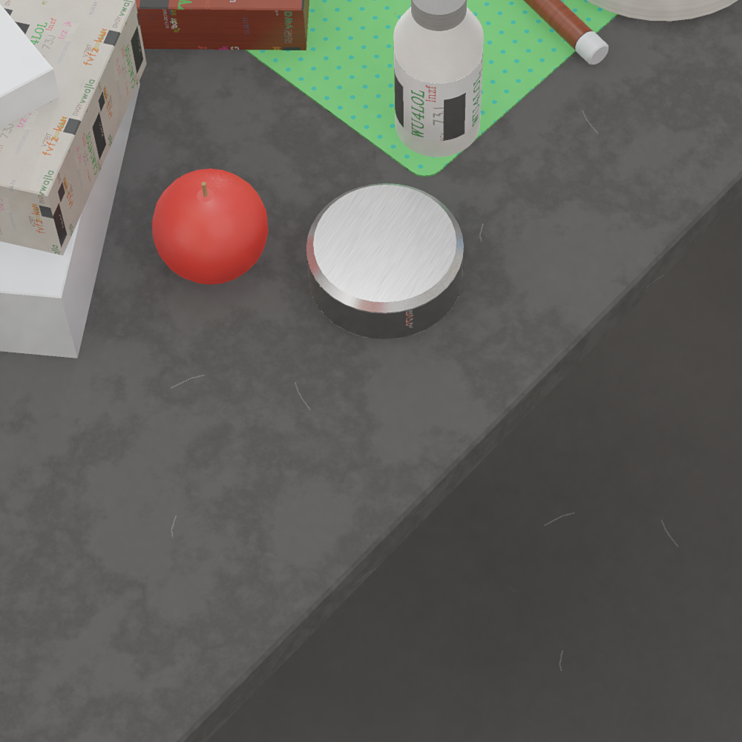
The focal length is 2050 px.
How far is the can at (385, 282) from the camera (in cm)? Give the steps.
True span ≈ 8.8 cm
Opposite edges: (385, 183), (385, 339)
Span in the image = 339 - 183 = 156 px
Depth = focal length × true span / span in the image = 2050 × 8.8 / 156 = 115.6 cm
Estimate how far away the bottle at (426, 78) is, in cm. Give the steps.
True span ≈ 4.8 cm
Opposite edges: (394, 78), (481, 78)
Span in the image = 481 - 394 = 87 px
Depth = focal length × true span / span in the image = 2050 × 4.8 / 87 = 113.1 cm
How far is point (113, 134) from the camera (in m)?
1.11
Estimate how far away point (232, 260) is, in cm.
109.9
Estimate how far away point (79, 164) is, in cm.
106.4
